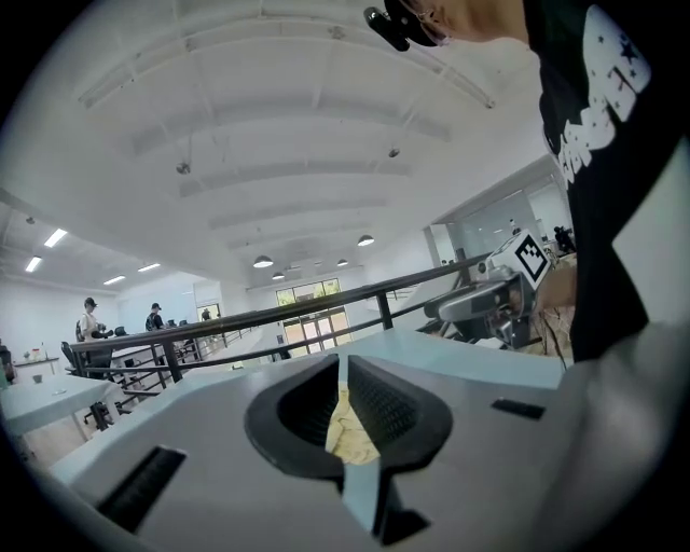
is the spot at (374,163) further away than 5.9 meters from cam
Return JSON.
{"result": false}
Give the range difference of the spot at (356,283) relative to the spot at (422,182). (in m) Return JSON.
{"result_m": 3.26}
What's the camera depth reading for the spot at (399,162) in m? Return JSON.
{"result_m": 3.74}
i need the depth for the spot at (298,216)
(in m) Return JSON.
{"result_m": 4.86}
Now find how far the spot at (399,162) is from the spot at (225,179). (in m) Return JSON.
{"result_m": 4.28}
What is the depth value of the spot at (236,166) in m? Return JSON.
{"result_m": 2.58}
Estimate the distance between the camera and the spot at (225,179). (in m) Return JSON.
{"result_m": 2.72}
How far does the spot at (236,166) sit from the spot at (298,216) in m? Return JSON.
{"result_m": 2.42}
